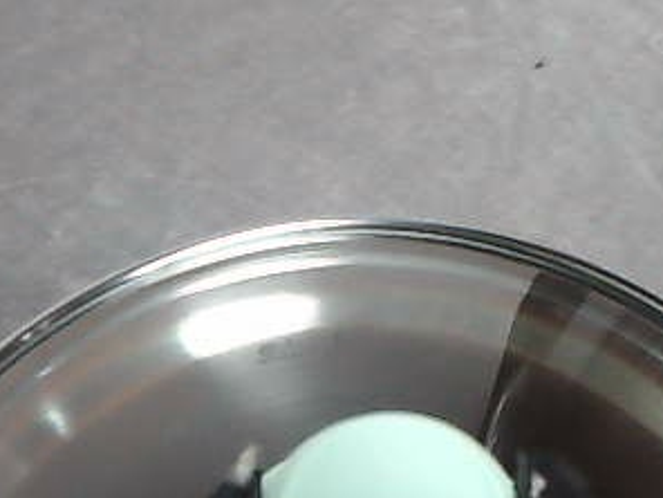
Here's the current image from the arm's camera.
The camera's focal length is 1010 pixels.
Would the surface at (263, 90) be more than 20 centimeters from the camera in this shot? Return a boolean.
True
